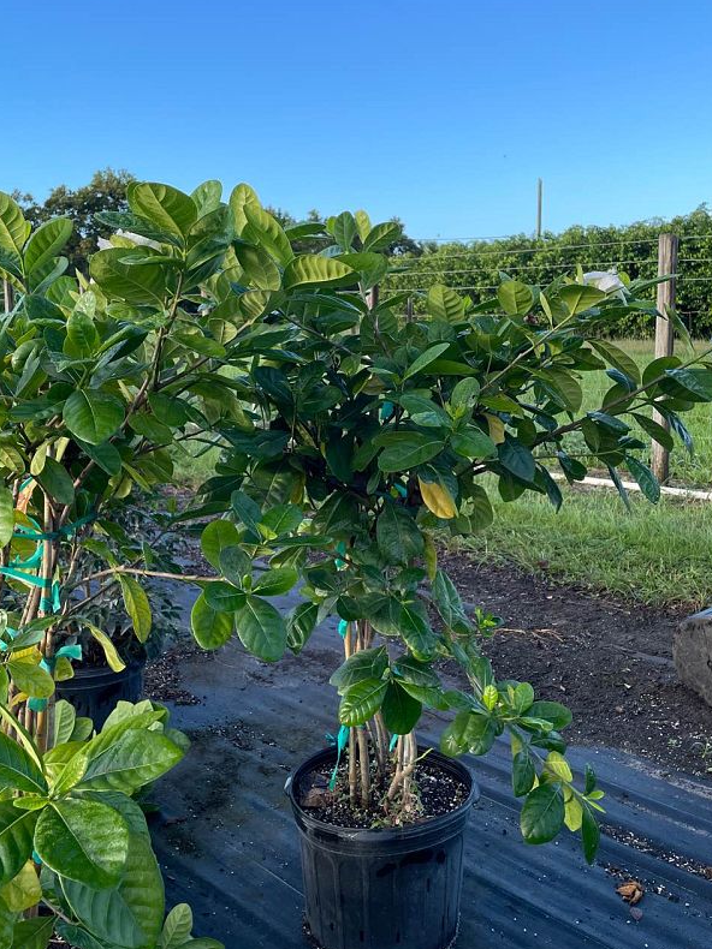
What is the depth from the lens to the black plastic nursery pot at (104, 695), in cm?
238.3
